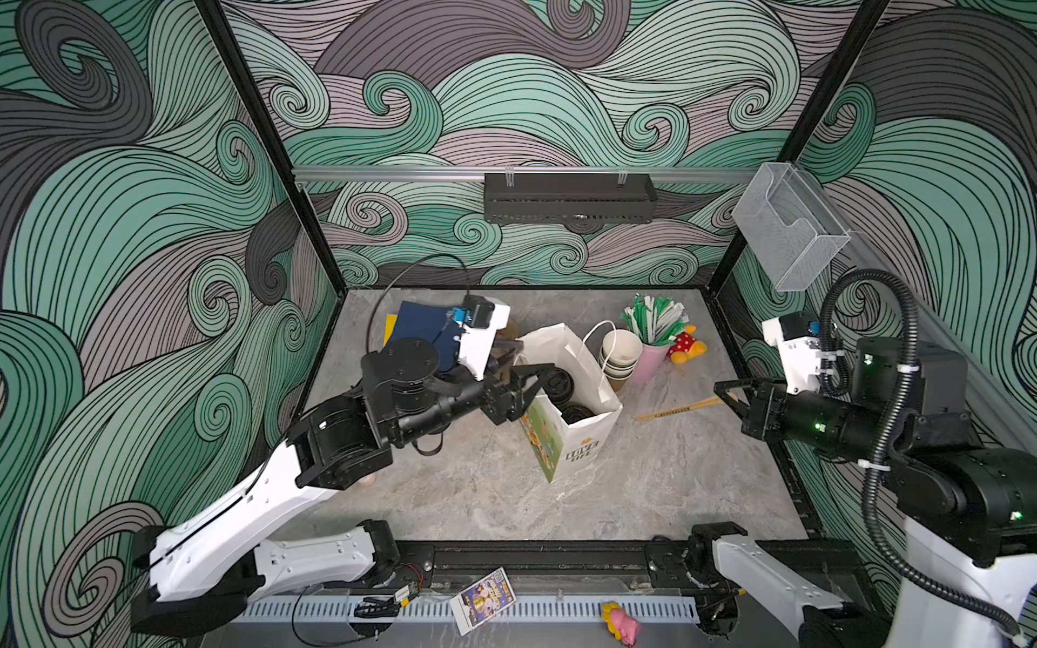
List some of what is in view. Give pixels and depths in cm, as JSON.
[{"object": "black plastic cup lid", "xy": [581, 412], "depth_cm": 82.5}, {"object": "stack of green paper cups", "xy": [620, 362], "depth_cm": 87.2}, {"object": "wrapped straws bundle", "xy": [657, 322], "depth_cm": 94.6}]
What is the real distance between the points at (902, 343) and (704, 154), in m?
0.731
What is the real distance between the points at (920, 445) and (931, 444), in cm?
1.0
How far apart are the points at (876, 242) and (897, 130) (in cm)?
19.3
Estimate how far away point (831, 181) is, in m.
0.830
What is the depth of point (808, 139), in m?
0.884
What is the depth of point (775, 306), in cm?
100.4
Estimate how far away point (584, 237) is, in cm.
115.1
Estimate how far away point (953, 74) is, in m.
0.593
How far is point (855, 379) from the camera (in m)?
0.373
